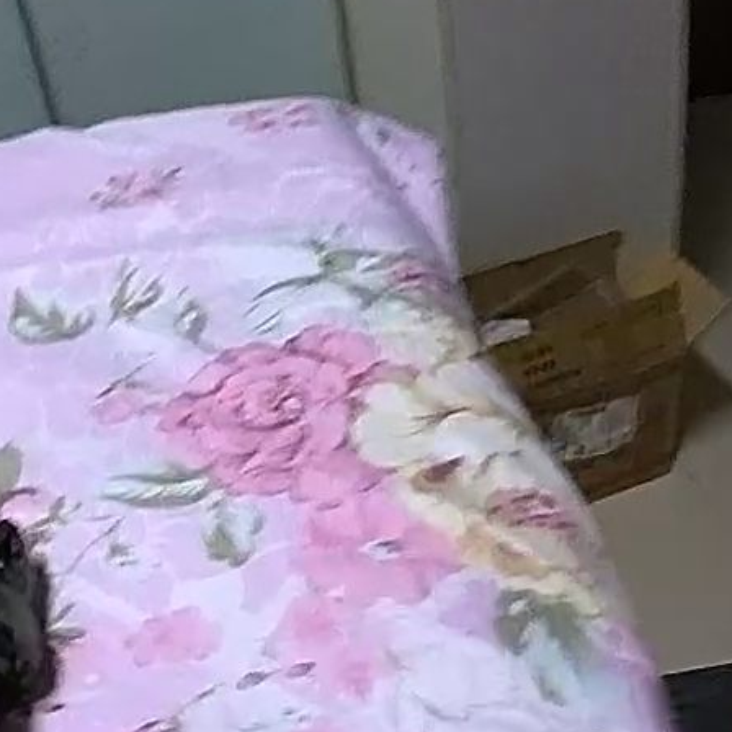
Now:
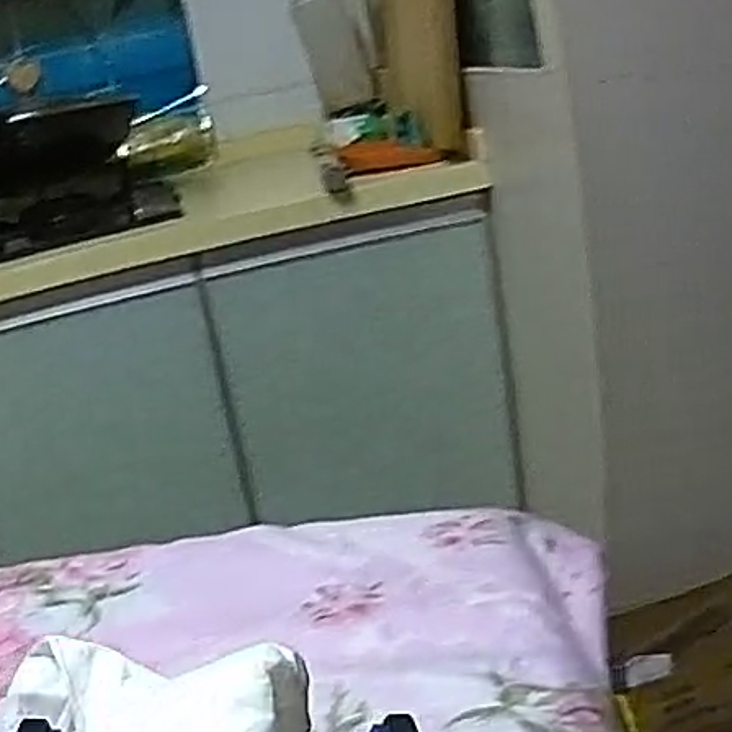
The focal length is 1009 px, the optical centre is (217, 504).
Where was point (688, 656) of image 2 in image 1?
[546, 319]
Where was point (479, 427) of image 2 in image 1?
[311, 77]
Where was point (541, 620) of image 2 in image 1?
[369, 192]
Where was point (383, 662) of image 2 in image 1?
[179, 238]
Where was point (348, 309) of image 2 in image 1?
out of view
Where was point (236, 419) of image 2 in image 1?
[48, 85]
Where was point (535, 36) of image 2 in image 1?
out of view
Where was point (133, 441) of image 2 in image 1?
out of view
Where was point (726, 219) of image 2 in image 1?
out of view
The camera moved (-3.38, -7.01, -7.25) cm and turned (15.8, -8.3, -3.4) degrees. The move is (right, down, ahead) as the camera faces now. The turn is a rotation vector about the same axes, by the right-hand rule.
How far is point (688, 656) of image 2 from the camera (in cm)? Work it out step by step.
In image 1: (546, 319)
Lens distortion: too large to triangulate
Depth by eye ≈ 106.6 cm
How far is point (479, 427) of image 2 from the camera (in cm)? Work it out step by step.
In image 1: (311, 77)
Lens distortion: too large to triangulate
Depth by eye ≈ 135.0 cm
